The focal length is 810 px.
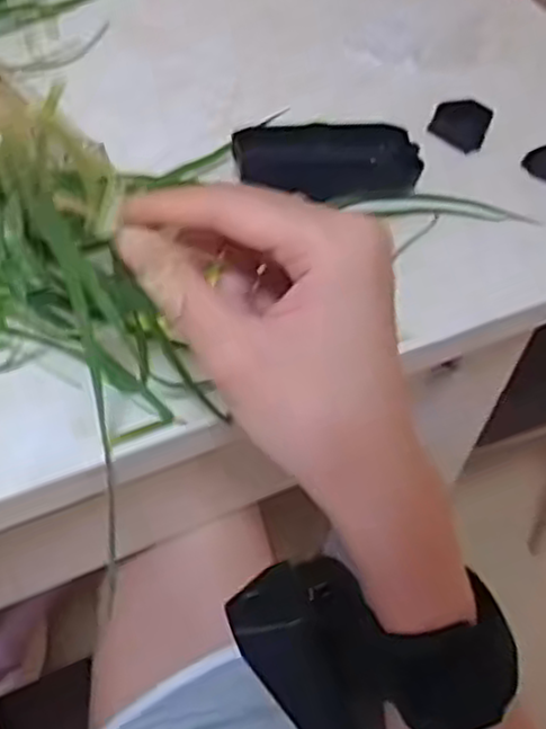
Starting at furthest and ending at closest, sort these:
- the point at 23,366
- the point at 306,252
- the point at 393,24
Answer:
the point at 393,24
the point at 23,366
the point at 306,252

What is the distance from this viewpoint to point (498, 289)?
459mm

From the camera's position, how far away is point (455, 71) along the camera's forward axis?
0.605m

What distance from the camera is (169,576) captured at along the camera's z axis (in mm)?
562

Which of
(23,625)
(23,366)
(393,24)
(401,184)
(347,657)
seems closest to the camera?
(347,657)

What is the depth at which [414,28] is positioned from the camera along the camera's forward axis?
646 millimetres

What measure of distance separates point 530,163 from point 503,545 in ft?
3.141

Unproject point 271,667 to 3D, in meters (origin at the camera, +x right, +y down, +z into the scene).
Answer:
(-0.001, 0.107, 0.299)

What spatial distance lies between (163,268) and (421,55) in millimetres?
455

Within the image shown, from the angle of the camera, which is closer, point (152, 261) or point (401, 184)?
point (152, 261)

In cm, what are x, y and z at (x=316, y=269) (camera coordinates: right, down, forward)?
(1.3, -2.8, 23.9)

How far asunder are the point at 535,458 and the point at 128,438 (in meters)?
1.094

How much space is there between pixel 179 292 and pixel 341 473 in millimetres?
74

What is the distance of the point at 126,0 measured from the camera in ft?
2.057

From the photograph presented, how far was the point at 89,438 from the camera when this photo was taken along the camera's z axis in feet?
1.172

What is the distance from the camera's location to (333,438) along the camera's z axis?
0.247 metres

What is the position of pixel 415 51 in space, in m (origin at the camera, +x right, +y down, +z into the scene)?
(0.113, -0.247, 0.625)

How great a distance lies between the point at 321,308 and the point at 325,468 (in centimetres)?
4.9

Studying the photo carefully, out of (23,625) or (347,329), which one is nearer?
(347,329)

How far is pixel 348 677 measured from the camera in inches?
11.56

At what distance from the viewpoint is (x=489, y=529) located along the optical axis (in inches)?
53.77

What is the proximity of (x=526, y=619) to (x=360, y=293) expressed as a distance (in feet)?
4.186

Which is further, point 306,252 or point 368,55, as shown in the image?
point 368,55
